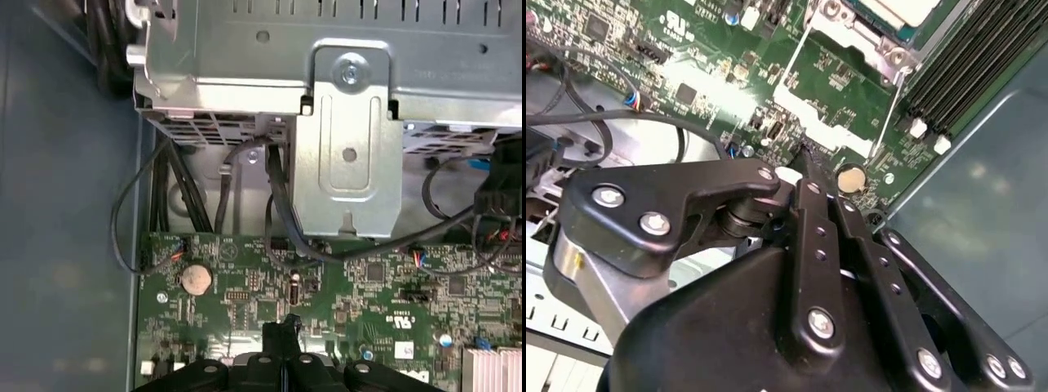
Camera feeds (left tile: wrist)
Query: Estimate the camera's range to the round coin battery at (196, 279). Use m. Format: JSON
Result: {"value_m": 0.216}
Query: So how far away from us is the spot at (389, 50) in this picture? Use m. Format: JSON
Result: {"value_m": 0.144}
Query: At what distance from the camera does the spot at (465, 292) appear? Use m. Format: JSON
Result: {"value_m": 0.225}
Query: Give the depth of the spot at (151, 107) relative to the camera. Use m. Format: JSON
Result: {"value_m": 0.148}
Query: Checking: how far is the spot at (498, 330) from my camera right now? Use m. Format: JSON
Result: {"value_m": 0.224}
